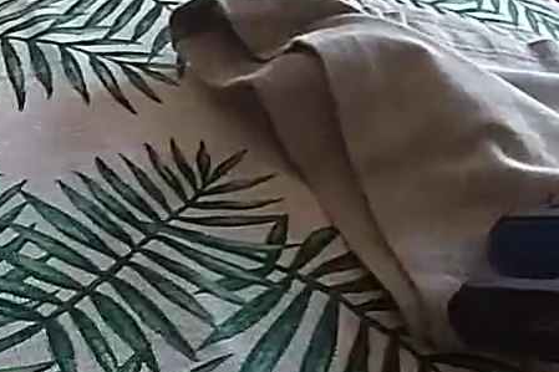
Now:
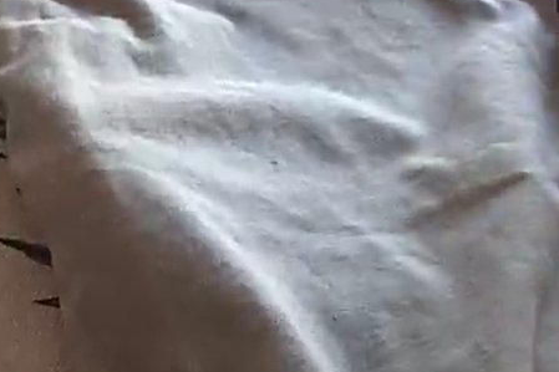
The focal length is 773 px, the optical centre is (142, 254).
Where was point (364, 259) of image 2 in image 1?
out of view
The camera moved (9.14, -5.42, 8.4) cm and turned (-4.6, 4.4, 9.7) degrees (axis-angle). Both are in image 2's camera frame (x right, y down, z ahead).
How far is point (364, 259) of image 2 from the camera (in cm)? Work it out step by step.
Same point in image 1: out of view, so can't triangulate
Depth by eye ≈ 14.7 cm
